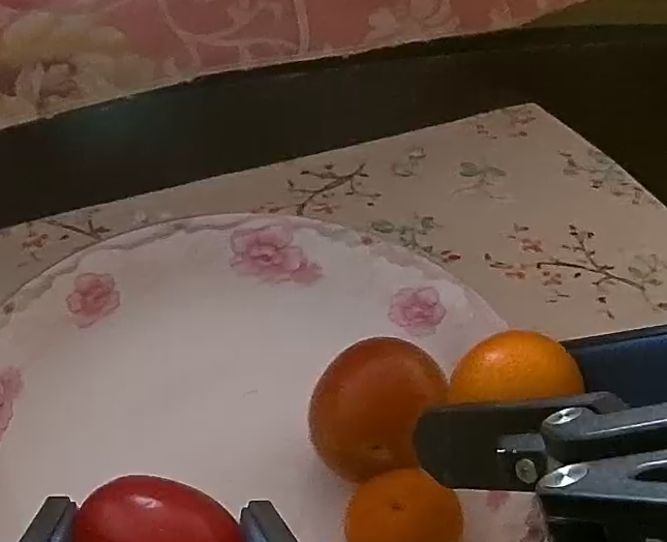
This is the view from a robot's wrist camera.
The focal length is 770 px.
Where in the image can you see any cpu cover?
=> The camera can't see the cpu cover from here.
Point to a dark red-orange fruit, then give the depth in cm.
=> [375, 409], 20.8 cm
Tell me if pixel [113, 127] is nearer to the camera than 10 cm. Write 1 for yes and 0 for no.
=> 0
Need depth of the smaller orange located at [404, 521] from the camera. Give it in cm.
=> Approximately 19.3 cm.
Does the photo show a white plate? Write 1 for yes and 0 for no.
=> 1
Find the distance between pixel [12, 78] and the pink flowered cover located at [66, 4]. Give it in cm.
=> It's about 3.7 cm.
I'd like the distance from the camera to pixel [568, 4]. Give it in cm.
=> Looks like 38.1 cm.
